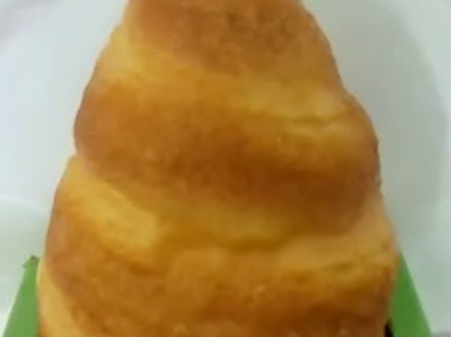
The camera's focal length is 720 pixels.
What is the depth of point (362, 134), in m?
0.102
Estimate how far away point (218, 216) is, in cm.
9.7
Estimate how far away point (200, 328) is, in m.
0.097
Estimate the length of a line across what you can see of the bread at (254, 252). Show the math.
Real size ≈ 5.5 cm
Edges: (51, 215), (396, 279)
Size in pixels = √((396 − 51)² + (279 − 215)²) = 351 px
